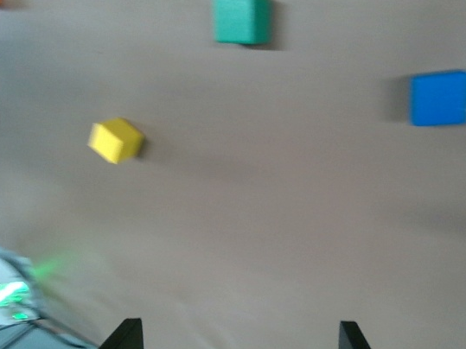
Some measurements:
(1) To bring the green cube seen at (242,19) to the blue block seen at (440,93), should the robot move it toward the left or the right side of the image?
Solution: right
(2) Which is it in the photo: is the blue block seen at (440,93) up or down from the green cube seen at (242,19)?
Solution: down
